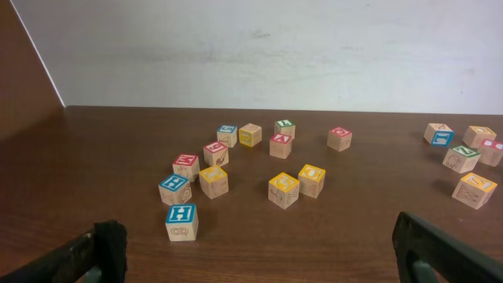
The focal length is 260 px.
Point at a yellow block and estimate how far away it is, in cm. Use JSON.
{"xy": [284, 181], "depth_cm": 33.8}
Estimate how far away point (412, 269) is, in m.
0.08
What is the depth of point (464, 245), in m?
0.07
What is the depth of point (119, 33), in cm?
57.1
